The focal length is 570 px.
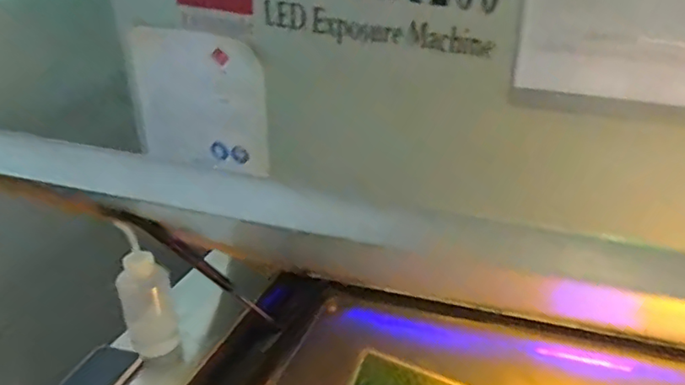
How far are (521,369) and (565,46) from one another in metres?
0.73

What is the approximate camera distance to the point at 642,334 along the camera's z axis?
107.6 centimetres

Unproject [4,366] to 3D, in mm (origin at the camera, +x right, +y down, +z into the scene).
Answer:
(-688, 366, 1260)

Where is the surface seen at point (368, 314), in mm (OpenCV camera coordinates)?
(51, 231, 1059)

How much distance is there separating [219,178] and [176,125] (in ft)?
0.32

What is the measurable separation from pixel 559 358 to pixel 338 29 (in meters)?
0.81

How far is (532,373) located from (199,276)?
70.9cm

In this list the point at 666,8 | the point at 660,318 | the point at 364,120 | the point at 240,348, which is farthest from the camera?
the point at 660,318

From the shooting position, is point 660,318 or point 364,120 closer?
point 364,120

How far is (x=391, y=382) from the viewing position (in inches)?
30.73

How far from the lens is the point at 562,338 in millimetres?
1113

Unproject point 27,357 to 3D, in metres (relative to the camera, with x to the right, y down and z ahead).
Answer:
(-0.657, 0.357, 1.288)

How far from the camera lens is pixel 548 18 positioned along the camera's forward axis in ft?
2.23

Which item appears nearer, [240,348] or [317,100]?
[317,100]

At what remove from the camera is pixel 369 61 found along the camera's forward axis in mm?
789

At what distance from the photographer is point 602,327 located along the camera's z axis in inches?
42.33

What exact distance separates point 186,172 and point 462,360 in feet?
2.12

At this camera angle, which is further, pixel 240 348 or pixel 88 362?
pixel 240 348

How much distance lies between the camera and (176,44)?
807 millimetres

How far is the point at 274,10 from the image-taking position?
2.538 feet

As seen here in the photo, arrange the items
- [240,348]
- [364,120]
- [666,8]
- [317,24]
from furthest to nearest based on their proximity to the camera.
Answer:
[240,348], [364,120], [317,24], [666,8]

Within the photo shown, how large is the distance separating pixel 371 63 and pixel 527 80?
0.21 meters

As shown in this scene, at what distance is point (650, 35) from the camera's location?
0.66 metres
